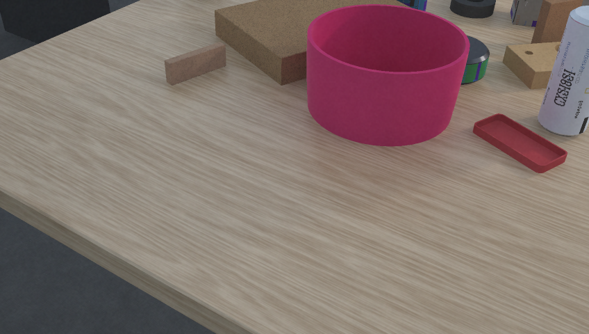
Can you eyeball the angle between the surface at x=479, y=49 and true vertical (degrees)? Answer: 90
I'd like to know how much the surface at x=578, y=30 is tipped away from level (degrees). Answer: 90
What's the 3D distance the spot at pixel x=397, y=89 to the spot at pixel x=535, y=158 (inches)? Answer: 6.7
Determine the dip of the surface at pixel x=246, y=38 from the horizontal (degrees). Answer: 89
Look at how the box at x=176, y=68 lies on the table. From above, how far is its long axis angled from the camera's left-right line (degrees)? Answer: 42
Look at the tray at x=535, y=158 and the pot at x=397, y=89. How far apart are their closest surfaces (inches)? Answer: 1.0
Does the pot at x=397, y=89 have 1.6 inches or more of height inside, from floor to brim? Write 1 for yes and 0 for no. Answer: 1
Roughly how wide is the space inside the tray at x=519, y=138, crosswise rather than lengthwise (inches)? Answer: 1.7
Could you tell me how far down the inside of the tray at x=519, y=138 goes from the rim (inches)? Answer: 0.3
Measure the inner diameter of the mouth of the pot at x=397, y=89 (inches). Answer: 6.6
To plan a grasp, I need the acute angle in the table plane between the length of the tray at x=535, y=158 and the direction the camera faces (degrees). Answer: 36
